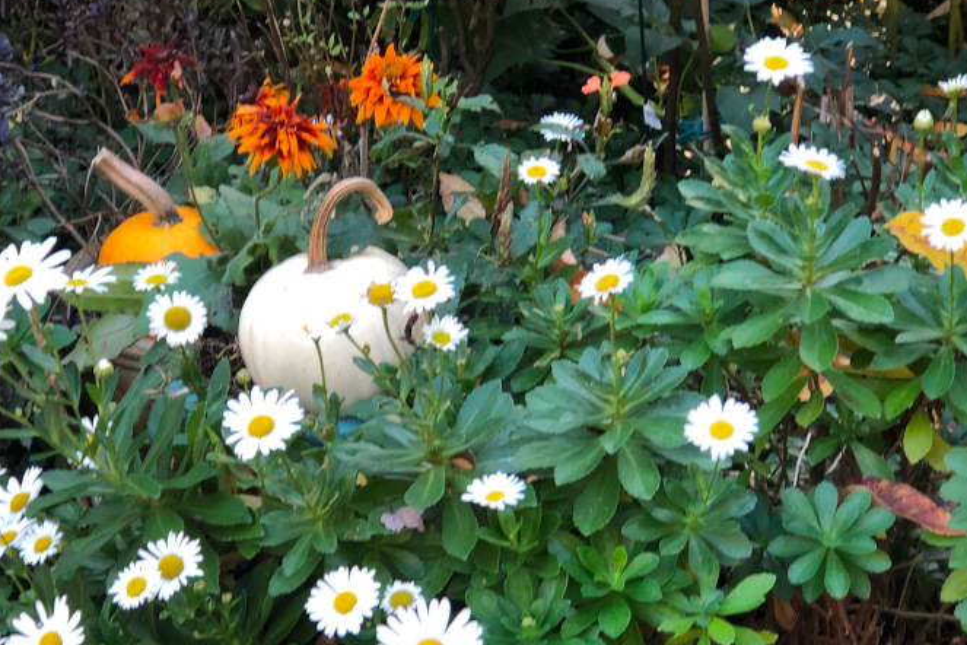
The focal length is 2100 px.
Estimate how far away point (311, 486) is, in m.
1.312
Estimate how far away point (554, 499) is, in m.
1.343
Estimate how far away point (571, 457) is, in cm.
128.5
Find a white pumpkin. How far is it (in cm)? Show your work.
Location: (324, 302)
Endpoints: (290, 388), (377, 186)
Span in the image = √((377 - 290)² + (388 - 186)²) = 220 px
True span ≈ 15.3 cm
Distance from the camera = focal length × true span / span in the image = 2100 × 15.3 / 220 = 146.0 cm
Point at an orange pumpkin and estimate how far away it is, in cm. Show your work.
Location: (149, 222)
Endpoints: (94, 158), (181, 256)
Span in the image = √((181 - 94)² + (256 - 158)²) = 131 px
True span ≈ 10.2 cm
Distance from the camera = focal length × true span / span in the image = 2100 × 10.2 / 131 = 163.5 cm
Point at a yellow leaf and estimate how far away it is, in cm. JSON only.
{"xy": [966, 257], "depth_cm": 136.1}
